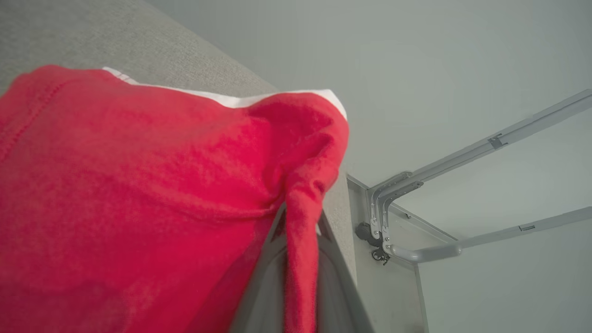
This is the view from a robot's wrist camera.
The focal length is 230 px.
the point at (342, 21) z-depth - 17 inches.
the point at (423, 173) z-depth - 30 inches.
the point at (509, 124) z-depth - 23 inches.
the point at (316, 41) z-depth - 19 inches.
